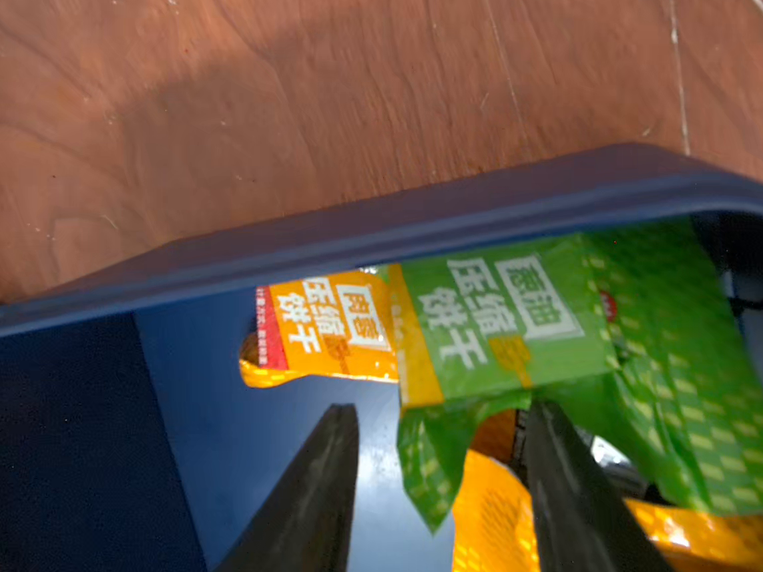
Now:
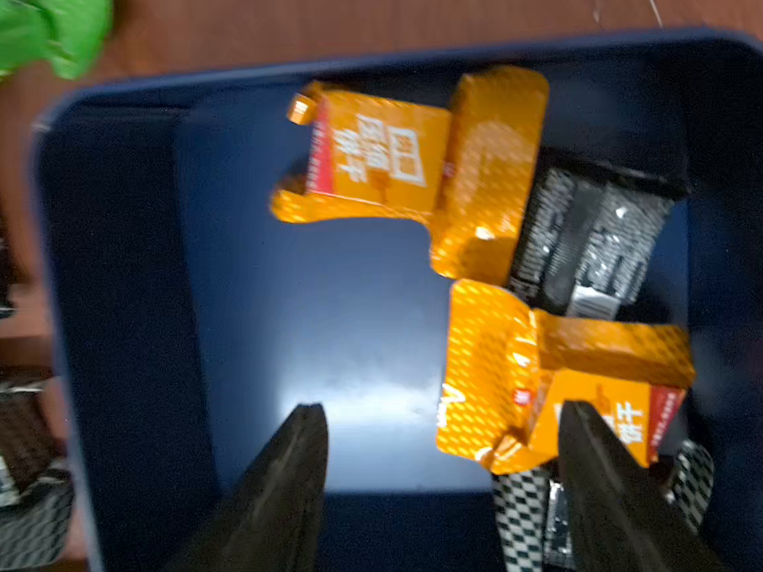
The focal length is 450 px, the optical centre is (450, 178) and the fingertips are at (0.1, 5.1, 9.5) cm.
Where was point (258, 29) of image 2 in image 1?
[249, 157]
